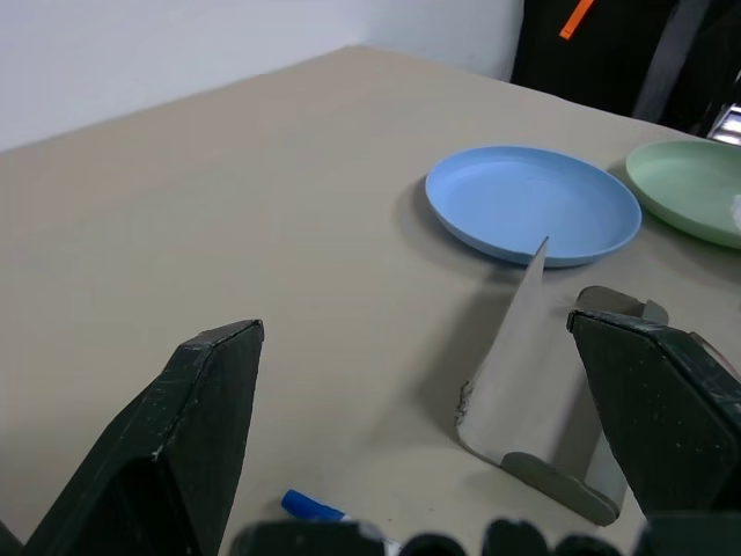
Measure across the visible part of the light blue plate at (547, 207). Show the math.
Physical size ≈ 17.9 cm
Opposite edges: (428, 194), (641, 218)
Size in pixels = √((641 − 428)² + (218 − 194)²) = 214 px
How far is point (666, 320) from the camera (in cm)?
28.5
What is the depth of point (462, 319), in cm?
33.2
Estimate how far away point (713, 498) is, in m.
0.062
